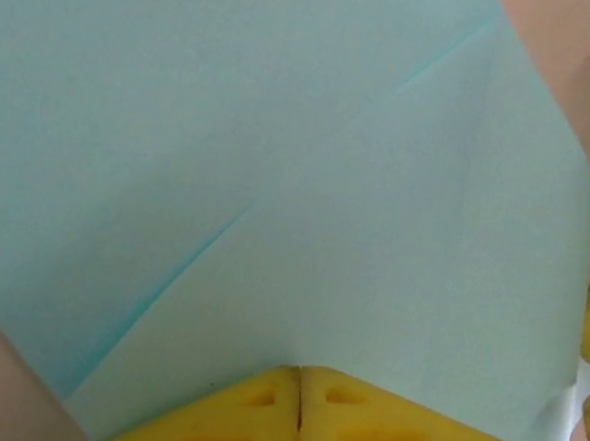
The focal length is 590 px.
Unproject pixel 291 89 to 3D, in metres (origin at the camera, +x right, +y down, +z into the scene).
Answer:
(-0.001, -0.020, 0.088)

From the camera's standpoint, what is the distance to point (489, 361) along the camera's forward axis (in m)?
0.122

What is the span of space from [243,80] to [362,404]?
0.048 meters

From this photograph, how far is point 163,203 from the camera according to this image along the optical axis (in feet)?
0.266

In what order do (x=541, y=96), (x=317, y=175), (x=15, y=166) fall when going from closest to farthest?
1. (x=15, y=166)
2. (x=317, y=175)
3. (x=541, y=96)

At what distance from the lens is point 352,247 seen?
0.324ft

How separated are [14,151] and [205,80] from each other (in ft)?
0.088

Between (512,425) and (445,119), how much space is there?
0.070m

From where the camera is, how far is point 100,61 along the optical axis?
0.242 ft

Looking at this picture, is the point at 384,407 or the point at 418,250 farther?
the point at 418,250

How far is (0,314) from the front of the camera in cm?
7.3

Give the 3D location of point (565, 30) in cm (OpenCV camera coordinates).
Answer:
(5.6, -3.9, 11.8)

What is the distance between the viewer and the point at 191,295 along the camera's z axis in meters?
0.086

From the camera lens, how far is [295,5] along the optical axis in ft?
0.283

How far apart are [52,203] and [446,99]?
69mm

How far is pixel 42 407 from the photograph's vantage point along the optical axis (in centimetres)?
7.8

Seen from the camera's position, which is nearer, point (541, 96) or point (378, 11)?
point (378, 11)

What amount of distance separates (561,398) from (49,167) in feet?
0.400

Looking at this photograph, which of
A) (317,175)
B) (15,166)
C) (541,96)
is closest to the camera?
(15,166)

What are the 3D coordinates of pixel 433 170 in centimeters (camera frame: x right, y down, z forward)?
(2.5, -0.9, 10.5)

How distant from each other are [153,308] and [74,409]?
0.017 m

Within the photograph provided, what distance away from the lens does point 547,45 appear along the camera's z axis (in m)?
0.115

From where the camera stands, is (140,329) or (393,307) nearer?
(140,329)
